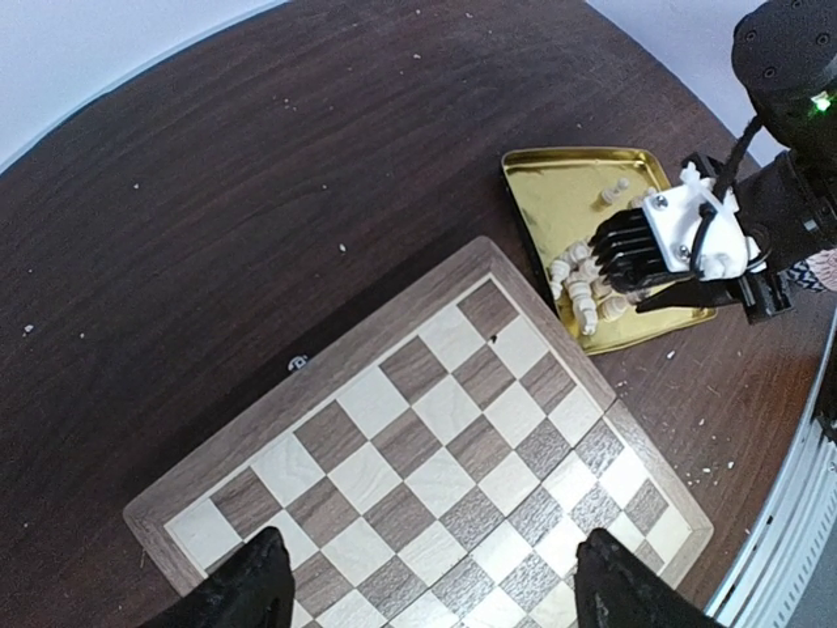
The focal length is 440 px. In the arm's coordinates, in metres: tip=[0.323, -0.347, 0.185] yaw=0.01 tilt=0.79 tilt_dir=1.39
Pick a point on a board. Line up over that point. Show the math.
Board: pixel (434, 467)
Going straight down, the gripper lands at: (382, 512)
Gap right in the image ≈ 0.028 m
Gap up in the image ≈ 0.026 m
Image right, in the arm's axes = (cos(yaw), sin(yaw)) = (cos(0.01), sin(0.01)) = (1.000, 0.010)
Image up, in the arm's axes = (-sin(yaw), cos(yaw)) = (-0.010, 1.000)
Move = gap right · image right + gap up · image up = 0.028 · (1.000, 0.010) + 0.026 · (-0.010, 1.000) = (0.028, 0.026) m
Goal = tip + move = (0.323, -0.347) + (0.028, 0.026) = (0.351, -0.321) m
Length of the move = √(0.028² + 0.026²) = 0.038 m
Already lined up (within 0.02 m)? 0.038 ≥ 0.02, so no
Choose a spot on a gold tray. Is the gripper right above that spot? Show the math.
Gold tray: pixel (556, 183)
Going straight down, the gripper lands at: (382, 512)
Gap right in the image ≈ 0.136 m
Gap up in the image ≈ 0.255 m
Image right, in the arm's axes = (cos(yaw), sin(yaw)) = (cos(0.01), sin(0.01)) = (1.000, 0.010)
Image up, in the arm's axes = (-sin(yaw), cos(yaw)) = (-0.010, 1.000)
Move = gap right · image right + gap up · image up = 0.136 · (1.000, 0.010) + 0.255 · (-0.010, 1.000) = (0.133, 0.256) m
Goal = tip + move = (0.323, -0.347) + (0.133, 0.256) = (0.456, -0.091) m
Length of the move = √(0.133² + 0.256²) = 0.288 m
Lined up (within 0.02 m)? 0.288 ≥ 0.02, so no
